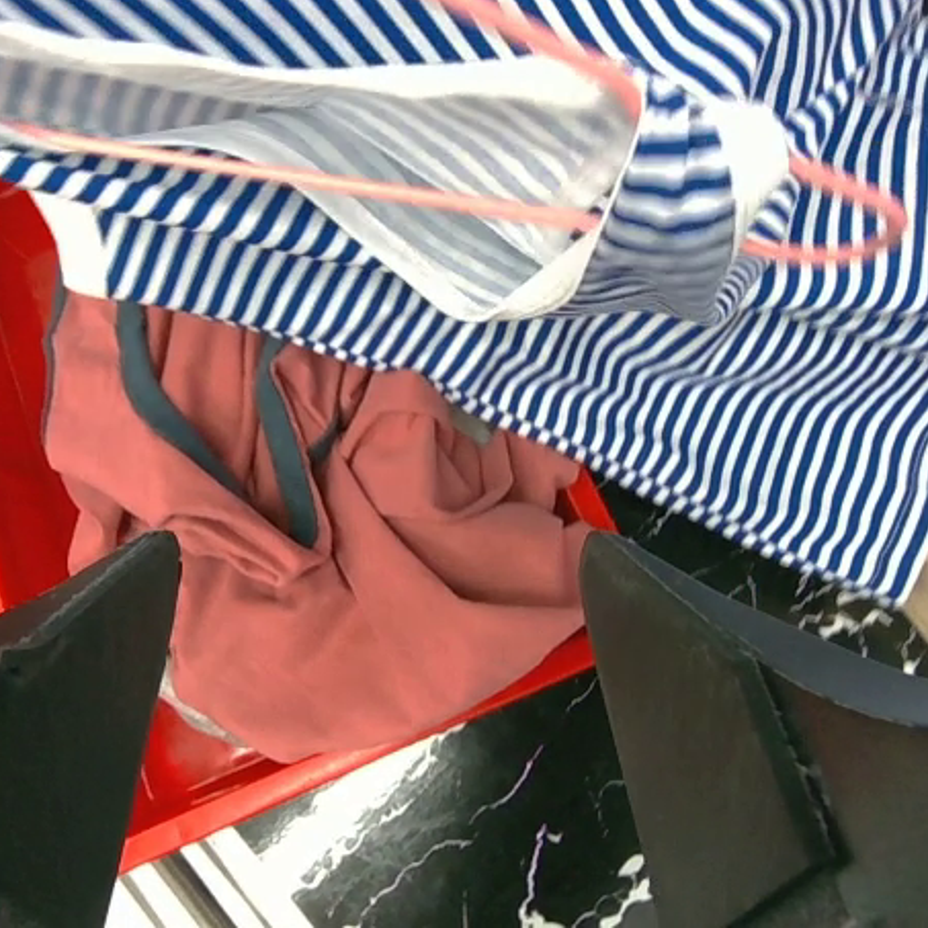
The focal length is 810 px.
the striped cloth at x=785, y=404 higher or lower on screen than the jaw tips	higher
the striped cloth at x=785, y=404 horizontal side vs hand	right
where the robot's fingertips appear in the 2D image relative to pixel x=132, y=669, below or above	above
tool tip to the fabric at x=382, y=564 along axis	9.7 cm
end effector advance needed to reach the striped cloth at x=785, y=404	16.6 cm
